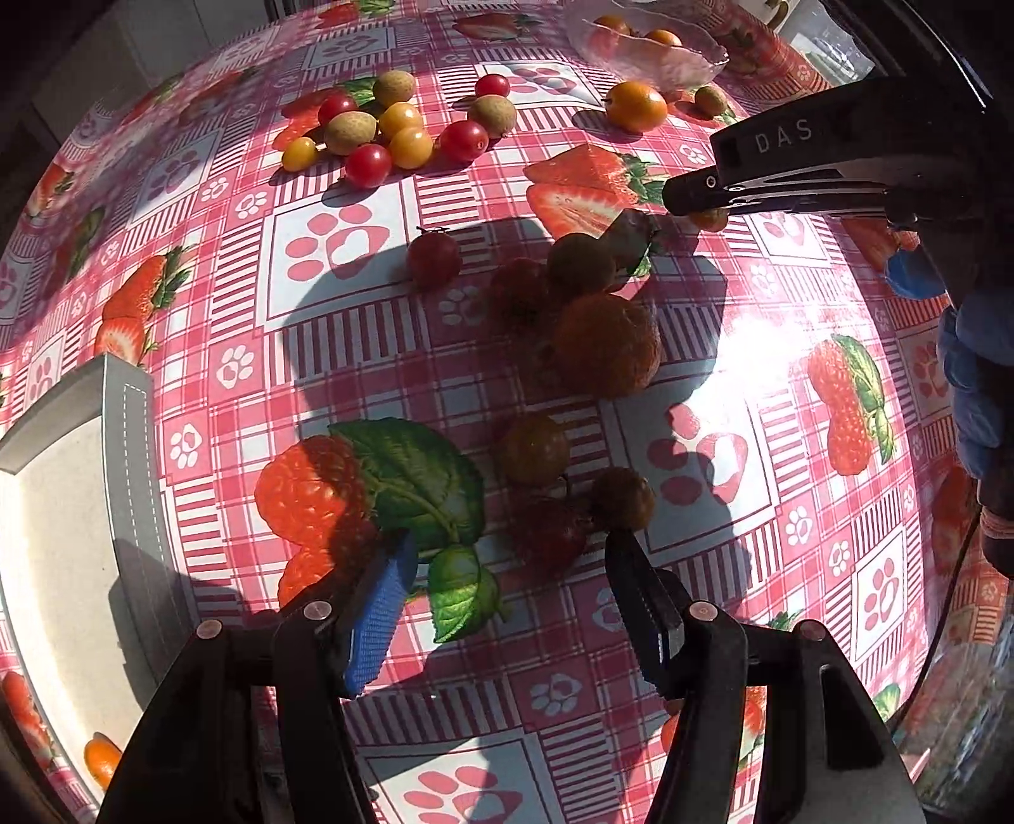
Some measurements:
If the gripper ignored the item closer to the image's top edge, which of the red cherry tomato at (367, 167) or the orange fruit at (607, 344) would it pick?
the orange fruit

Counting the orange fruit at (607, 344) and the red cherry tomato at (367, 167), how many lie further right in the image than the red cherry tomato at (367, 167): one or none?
one

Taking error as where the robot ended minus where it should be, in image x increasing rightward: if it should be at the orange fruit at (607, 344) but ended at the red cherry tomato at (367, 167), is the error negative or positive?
negative

